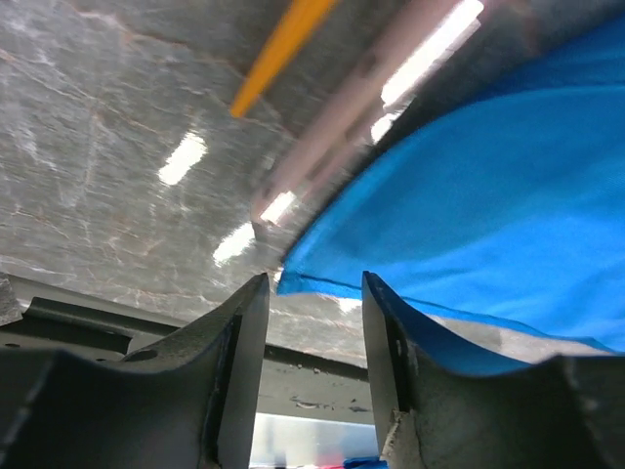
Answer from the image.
(1) What's the camera depth reading for the point at x=305, y=316 in centimeters?
Solution: 20.1 cm.
(2) How much further from the camera does the point at x=65, y=232 appear to be than the point at x=355, y=60 in centimeters?
Solution: 4.3 cm.
(3) Identify the one closer to the camera: the point at x=106, y=125 or the point at x=495, y=314.
Solution: The point at x=106, y=125.
(4) What's the distance from my viewpoint to the point at x=164, y=221 in centimeters?
Solution: 13.0 cm.
(5) the point at x=482, y=253 further than 22 cm from cam
(yes/no)
Solution: No.
(6) What is the direct line distance between the point at x=106, y=125 and the point at x=164, y=221 in centimeters?
Solution: 4.0 cm.
(7) Please determine how far apart the point at x=495, y=314 and the point at x=65, y=232 are. In centimeters, please.
Solution: 20.7 cm.
